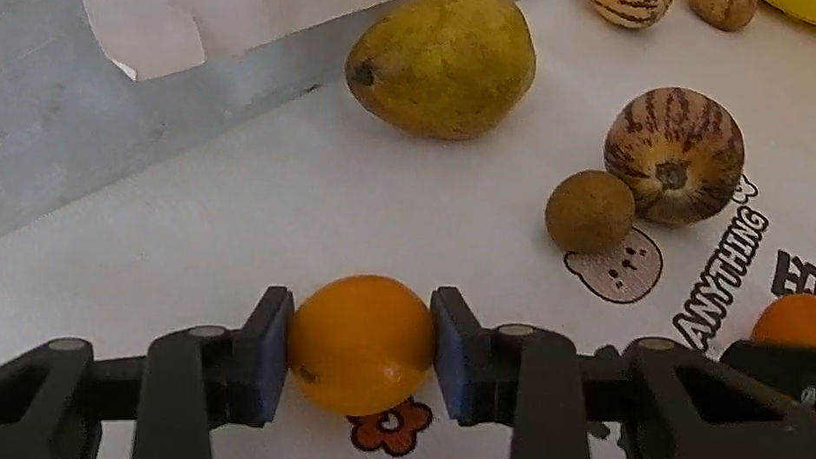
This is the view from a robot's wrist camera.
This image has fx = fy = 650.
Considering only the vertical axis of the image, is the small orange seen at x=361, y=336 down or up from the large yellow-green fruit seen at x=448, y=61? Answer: down
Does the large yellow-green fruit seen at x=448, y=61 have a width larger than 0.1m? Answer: no
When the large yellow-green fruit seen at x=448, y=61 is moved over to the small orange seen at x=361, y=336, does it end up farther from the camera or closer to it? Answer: closer
